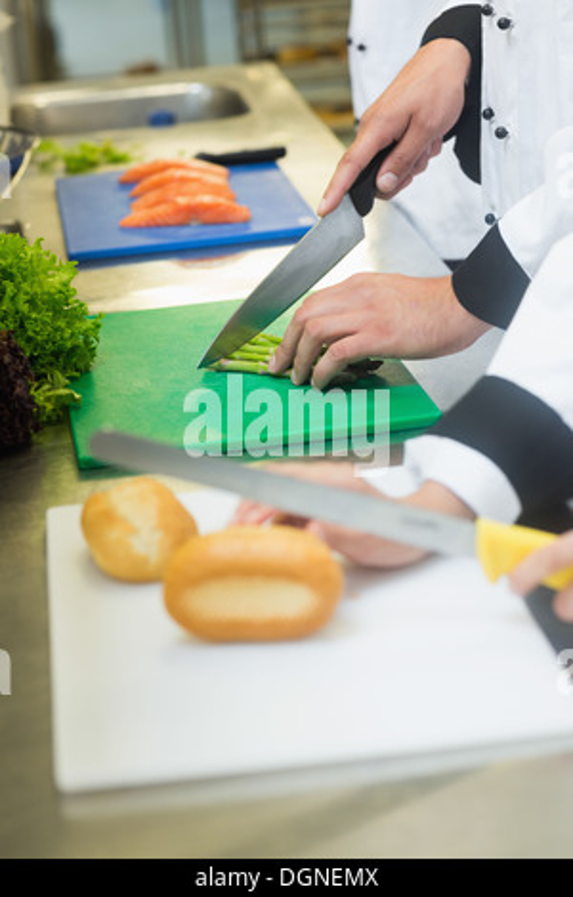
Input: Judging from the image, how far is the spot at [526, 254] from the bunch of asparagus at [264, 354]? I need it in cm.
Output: 29
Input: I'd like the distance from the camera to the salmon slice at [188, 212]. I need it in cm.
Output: 222
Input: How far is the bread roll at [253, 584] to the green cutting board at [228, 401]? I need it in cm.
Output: 41
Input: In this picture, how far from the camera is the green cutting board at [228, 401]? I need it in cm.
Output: 170
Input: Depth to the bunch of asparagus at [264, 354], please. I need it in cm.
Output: 178
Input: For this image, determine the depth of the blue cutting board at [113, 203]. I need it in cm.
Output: 236
